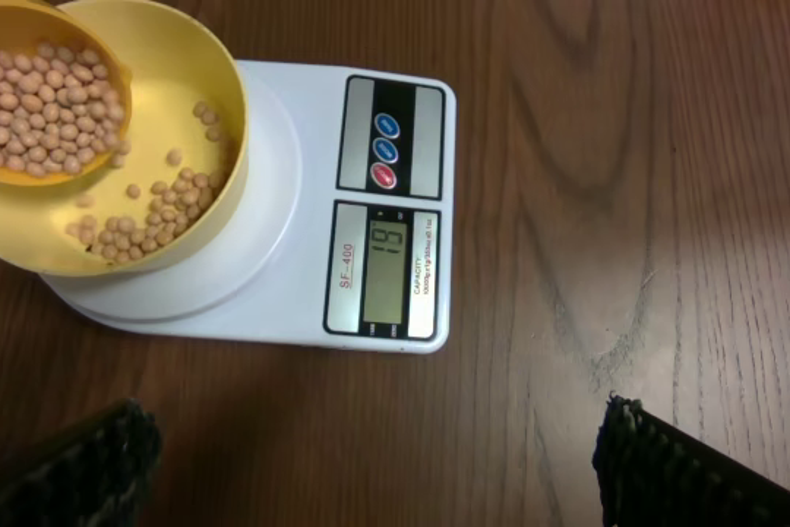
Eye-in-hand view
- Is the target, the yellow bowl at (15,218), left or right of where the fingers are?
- left
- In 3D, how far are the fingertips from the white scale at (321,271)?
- 147 millimetres
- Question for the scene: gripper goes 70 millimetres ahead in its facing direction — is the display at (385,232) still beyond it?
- yes
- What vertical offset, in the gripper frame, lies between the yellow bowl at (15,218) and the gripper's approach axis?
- up 3 millimetres
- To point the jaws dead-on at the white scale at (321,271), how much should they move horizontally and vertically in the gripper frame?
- left 29 millimetres / down 35 millimetres
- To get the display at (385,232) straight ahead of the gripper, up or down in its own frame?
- down
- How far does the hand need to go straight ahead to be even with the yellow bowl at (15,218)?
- 112 millimetres
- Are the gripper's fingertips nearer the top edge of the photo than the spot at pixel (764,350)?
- no
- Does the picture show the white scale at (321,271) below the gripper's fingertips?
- no
